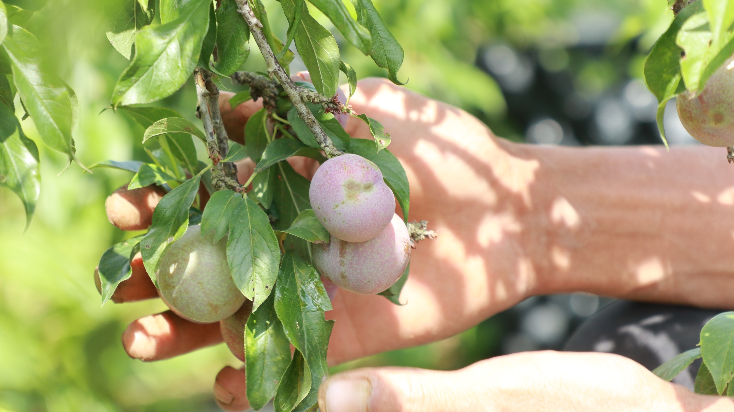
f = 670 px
will need to grip the ripening plum fruit seen at (198,277), how wide is it
I need it in inches. -> 1.6 inches
Give me the longest visible dimension of the pink plum seen at (366,260). I need it in inches. -> 1.6 inches
